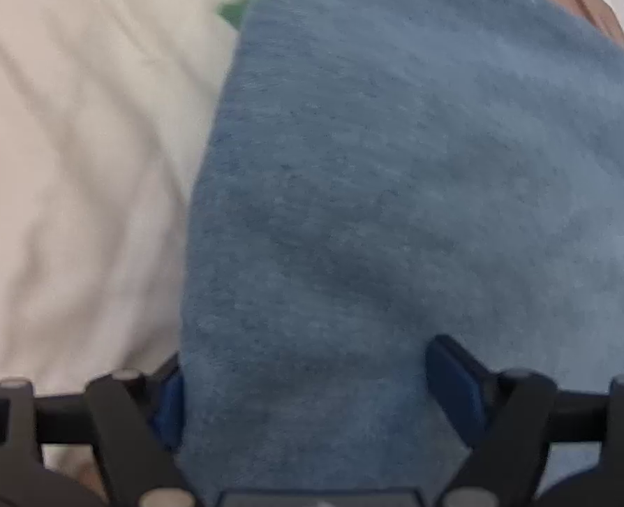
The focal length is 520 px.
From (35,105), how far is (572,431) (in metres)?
0.172

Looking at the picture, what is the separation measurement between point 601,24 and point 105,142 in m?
0.349

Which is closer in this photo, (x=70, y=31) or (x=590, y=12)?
(x=70, y=31)

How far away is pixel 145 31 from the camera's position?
174 mm

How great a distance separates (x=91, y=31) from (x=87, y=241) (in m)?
0.075

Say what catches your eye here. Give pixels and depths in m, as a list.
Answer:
- cream bedsheet (10, 50): 0.147 m

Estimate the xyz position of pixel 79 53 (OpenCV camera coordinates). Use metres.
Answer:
(-0.081, -0.068, 0.160)

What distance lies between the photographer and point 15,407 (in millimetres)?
78

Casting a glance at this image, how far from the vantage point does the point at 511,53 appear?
17.2 cm

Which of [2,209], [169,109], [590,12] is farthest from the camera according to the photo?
[590,12]

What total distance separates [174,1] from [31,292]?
12.0 cm

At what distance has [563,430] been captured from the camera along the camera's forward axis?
84 mm

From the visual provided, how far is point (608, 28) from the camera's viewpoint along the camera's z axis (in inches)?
12.80

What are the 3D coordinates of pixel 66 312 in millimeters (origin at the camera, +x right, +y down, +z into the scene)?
(-74, 18, 147)

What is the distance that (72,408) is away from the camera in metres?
0.083

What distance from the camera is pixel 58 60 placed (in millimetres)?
155

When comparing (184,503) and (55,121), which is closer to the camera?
(184,503)

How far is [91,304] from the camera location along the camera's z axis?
0.152 meters
